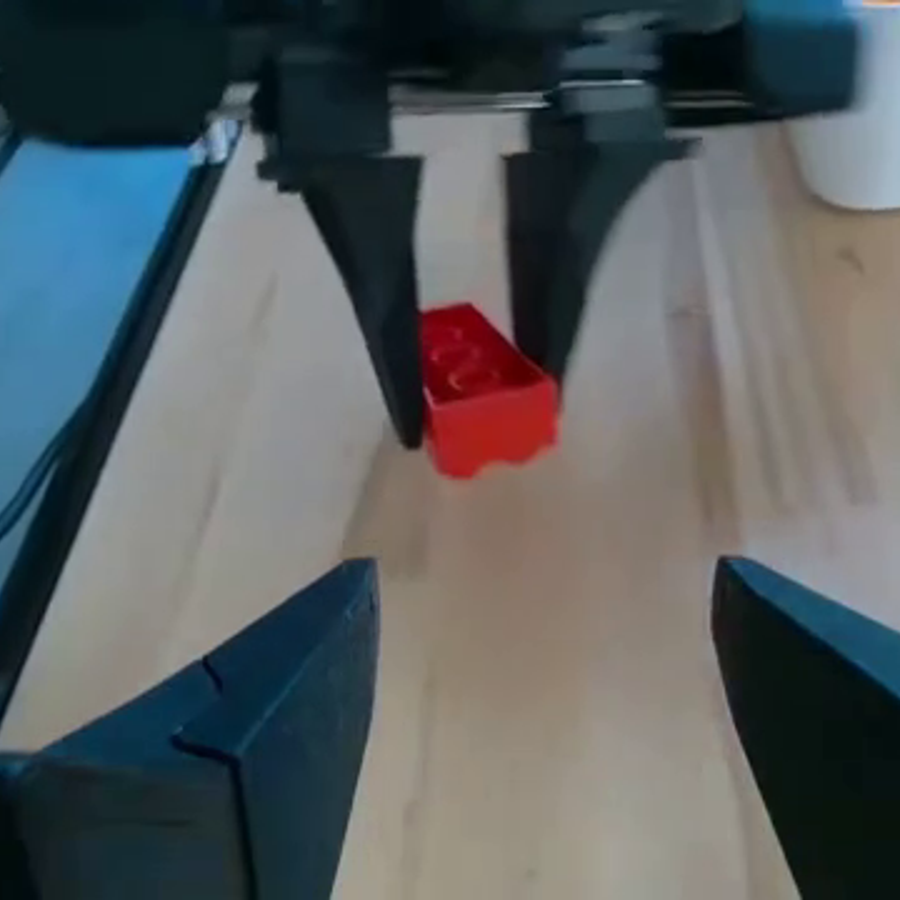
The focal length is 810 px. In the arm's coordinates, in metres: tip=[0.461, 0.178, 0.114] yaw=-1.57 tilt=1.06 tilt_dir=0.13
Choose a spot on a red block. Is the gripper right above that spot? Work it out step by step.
Red block: at (488, 388)
Going straight down, the gripper lands at: (628, 819)
Error right in the image ≈ -0.020 m
Error up in the image ≈ 0.089 m
Image right, in the arm's axes = (cos(yaw), sin(yaw)) = (cos(-1.57), sin(-1.57)) = (0.001, -1.000)
Image up, in the arm's axes = (-sin(yaw), cos(yaw)) = (1.000, 0.001)
Move = error right × image right + error up × image up = -0.020 × (0.001, -1.000) + 0.089 × (1.000, 0.001) = (0.089, 0.020) m
Target = tip + move = (0.461, 0.178) + (0.089, 0.020) = (0.550, 0.198) m
Distance to move = √(0.089² + 0.020²) = 0.091 m
Lined up (within 0.02 m)? 0.091 ≥ 0.02, so no
